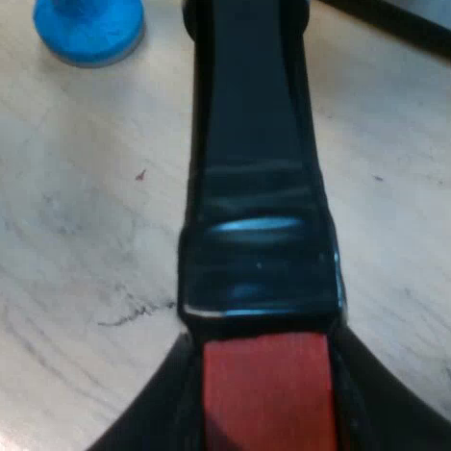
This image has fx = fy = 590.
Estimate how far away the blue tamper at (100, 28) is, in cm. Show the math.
True span ≈ 4.9 cm
Opposite edges: (36, 28), (143, 28)
Span in the image = 143 − 36 = 107 px
Distance from the camera = focal length × true span / span in the image = 590 × 4.9 / 107 = 27.0 cm
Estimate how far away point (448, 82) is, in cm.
27.9
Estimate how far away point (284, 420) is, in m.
0.09
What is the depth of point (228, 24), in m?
0.11
